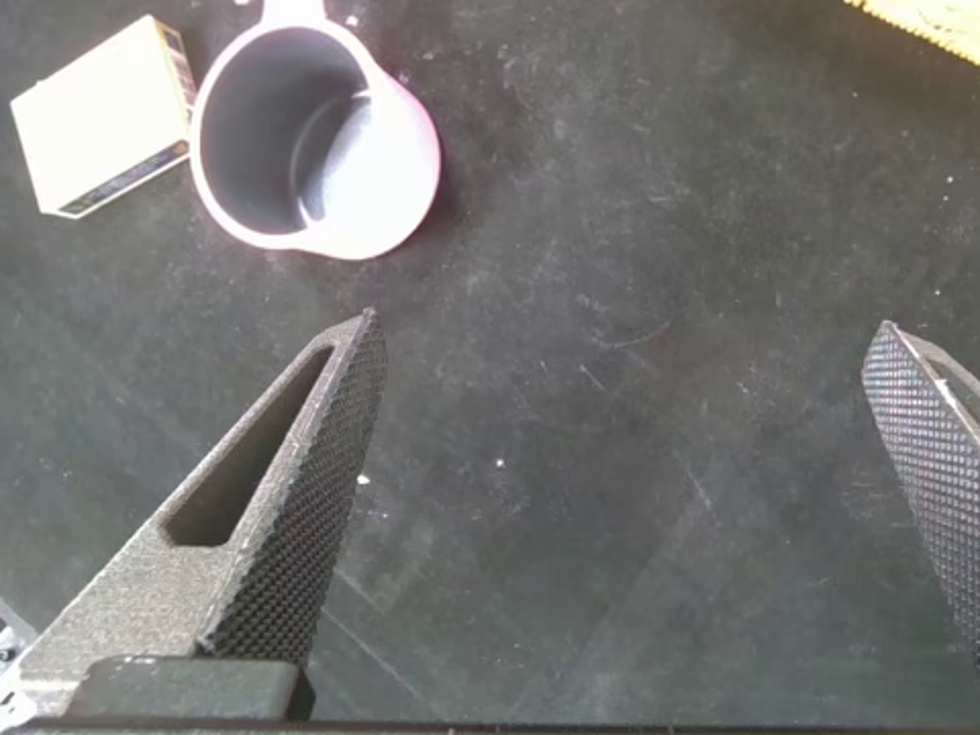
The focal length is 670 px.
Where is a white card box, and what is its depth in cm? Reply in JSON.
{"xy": [109, 117], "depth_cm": 32.0}
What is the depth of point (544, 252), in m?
0.279
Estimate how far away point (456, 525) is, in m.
0.292
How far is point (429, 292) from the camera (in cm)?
29.4
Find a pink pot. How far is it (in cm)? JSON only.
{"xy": [315, 141], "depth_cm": 30.8}
